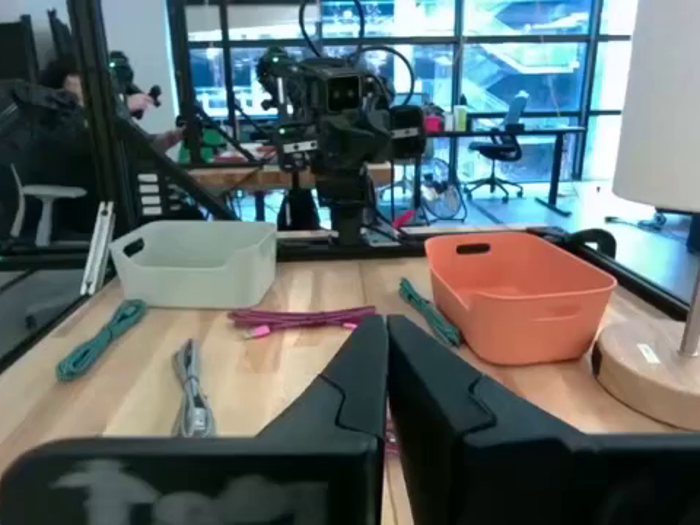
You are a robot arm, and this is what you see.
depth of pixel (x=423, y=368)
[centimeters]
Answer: 8 centimeters.
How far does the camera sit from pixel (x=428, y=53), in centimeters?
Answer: 421 centimeters.
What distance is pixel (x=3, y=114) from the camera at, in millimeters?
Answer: 749 millimeters.
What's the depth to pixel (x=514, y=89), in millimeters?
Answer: 4335 millimeters.
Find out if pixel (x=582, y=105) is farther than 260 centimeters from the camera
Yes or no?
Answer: Yes.
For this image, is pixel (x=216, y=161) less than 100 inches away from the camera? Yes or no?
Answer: Yes.
